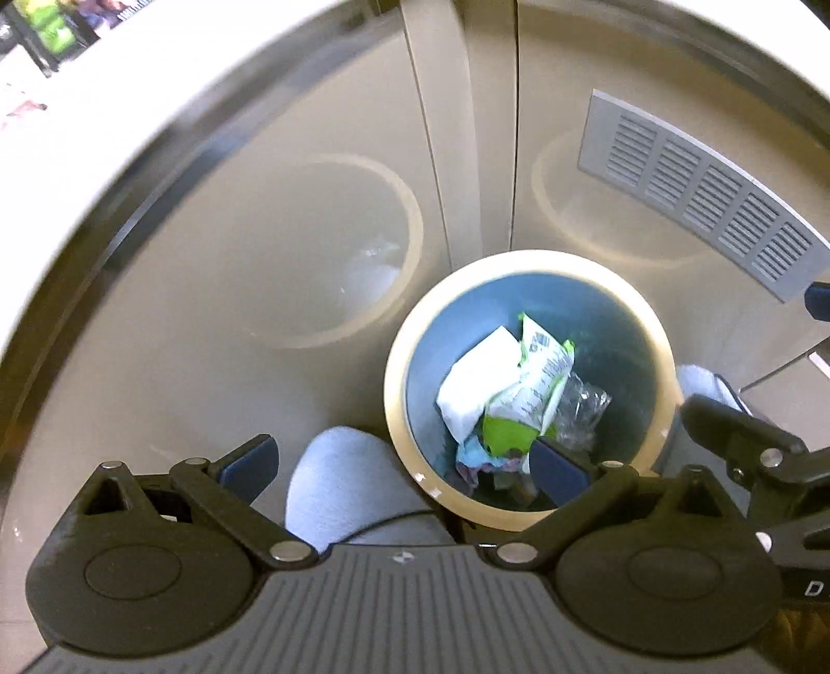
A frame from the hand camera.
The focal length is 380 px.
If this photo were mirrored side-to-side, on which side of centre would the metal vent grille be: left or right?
left
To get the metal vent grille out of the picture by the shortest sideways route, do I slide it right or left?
right
